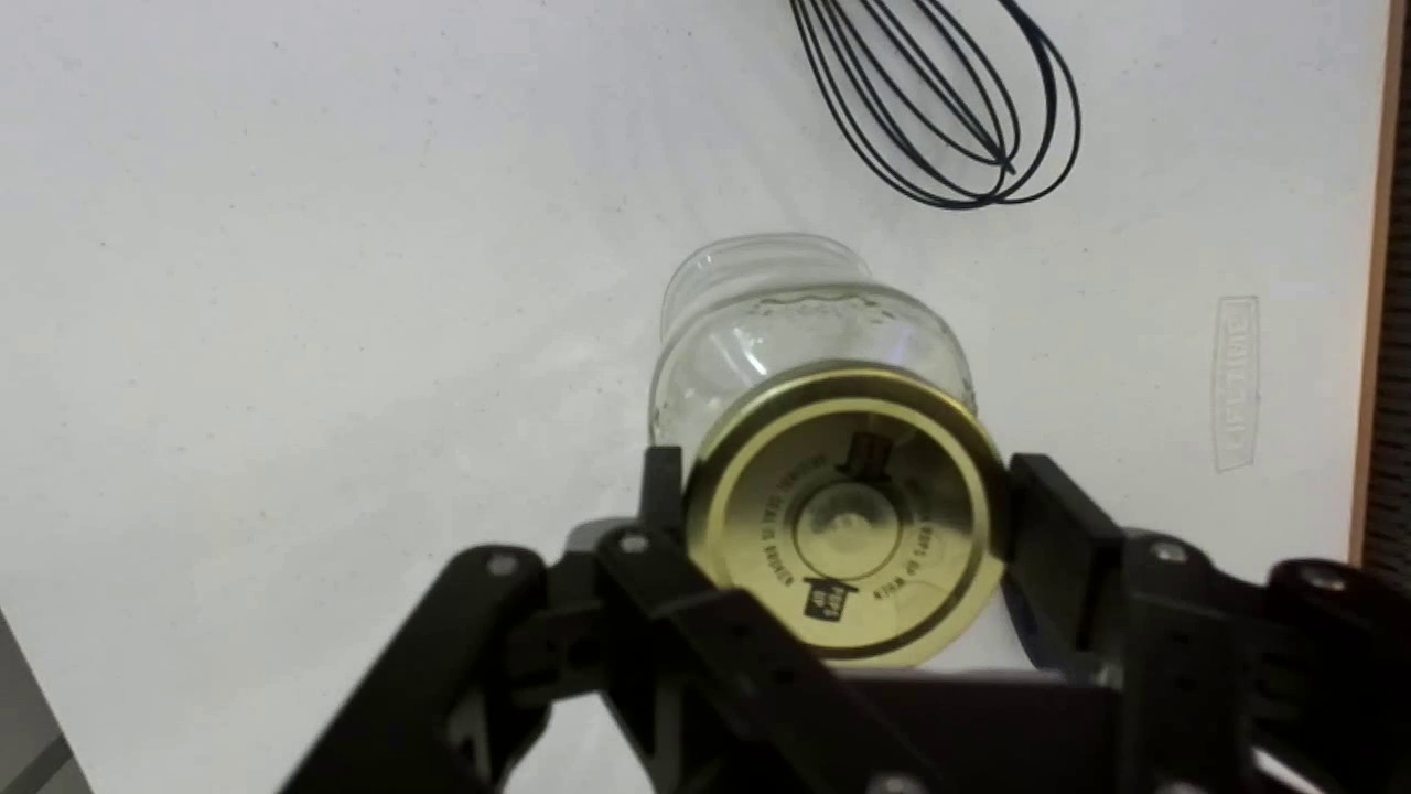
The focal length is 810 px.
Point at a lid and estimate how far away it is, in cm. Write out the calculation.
Position in the image: (844, 486)
Opposite edges: (726, 413), (988, 598)
Apparent size = √((988 − 726)² + (598 − 413)²) = 321 px
Physical size ≈ 6.4 cm
Depth = focal length × physical size / apparent size = 810 × 6.4 / 321 = 16.1 cm
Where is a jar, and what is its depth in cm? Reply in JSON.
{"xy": [810, 384], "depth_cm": 15.4}
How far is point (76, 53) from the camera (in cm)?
29.6
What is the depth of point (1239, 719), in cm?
8.1
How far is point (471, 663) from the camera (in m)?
0.093
